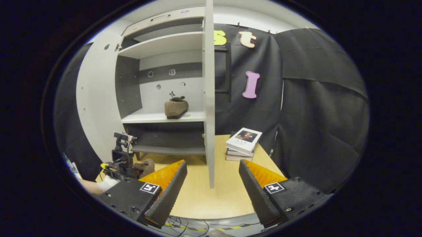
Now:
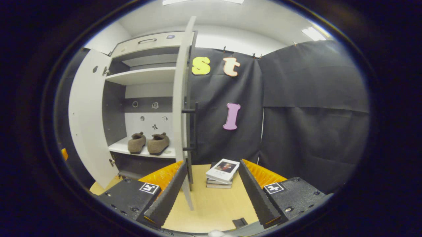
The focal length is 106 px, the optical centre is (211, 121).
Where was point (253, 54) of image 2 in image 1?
[268, 31]
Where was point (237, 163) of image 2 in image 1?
[258, 133]
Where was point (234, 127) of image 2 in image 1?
[254, 95]
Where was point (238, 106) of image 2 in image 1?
[258, 75]
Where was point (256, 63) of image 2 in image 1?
[272, 38]
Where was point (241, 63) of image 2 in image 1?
[257, 37]
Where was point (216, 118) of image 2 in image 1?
[235, 86]
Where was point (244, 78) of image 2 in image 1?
[261, 50]
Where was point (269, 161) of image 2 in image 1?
[288, 135]
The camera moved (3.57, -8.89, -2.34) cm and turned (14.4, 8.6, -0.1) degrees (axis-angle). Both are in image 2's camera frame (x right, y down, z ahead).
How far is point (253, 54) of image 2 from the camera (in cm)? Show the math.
Match in image 1: (268, 31)
Lens distortion: too large to triangulate
Depth by eye ≈ 103.8 cm
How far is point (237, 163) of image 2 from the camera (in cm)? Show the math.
Match in image 1: (258, 133)
Lens distortion: too large to triangulate
Depth by eye ≈ 72.4 cm
